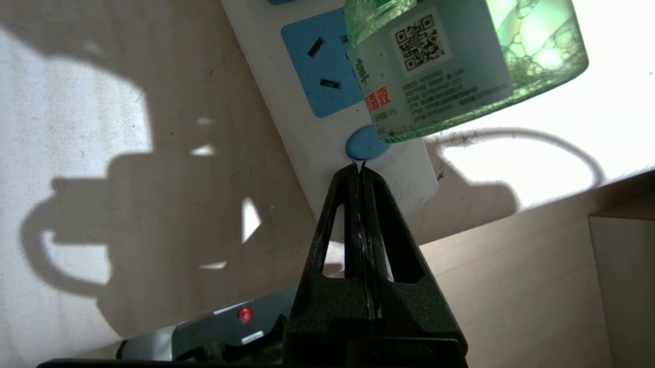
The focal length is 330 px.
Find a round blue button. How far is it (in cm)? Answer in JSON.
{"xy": [365, 146], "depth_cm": 14.1}
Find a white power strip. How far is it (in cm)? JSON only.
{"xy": [314, 136], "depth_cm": 13.7}
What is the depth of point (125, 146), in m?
0.116
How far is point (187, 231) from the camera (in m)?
0.125
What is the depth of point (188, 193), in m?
0.124
